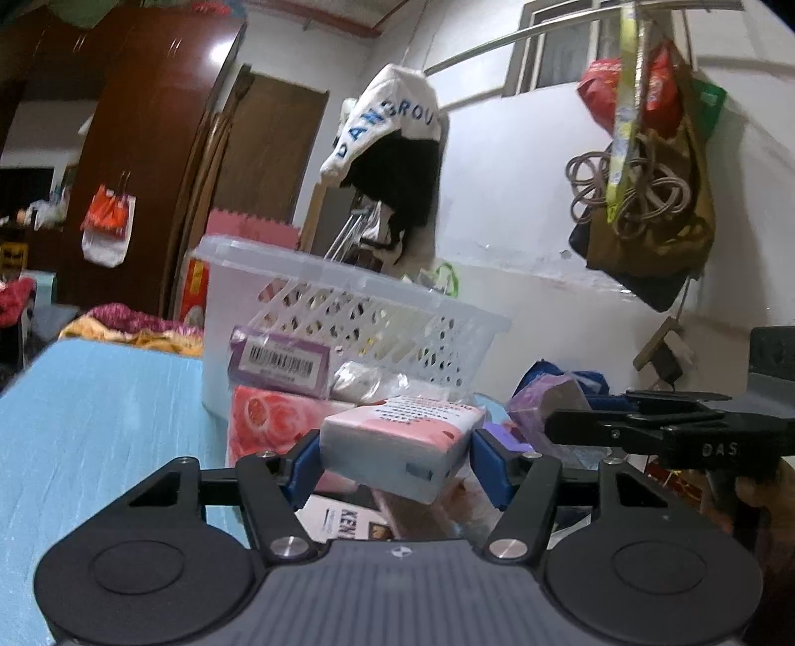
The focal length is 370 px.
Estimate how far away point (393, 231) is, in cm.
142.2
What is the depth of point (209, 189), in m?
2.180
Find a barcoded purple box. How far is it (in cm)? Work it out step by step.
Location: (278, 360)
Edge pixels: (230, 353), (330, 372)
Span in pixels = sqrt((330 - 230)^2 + (372 - 353)^2) = 102 px
True span: about 5.9 cm
Distance from the camera = focal length * true span / span in pixels = 370 * 5.9 / 102 = 21.4 cm
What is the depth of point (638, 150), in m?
0.484
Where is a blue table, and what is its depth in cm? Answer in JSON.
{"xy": [100, 397], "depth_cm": 20.6}
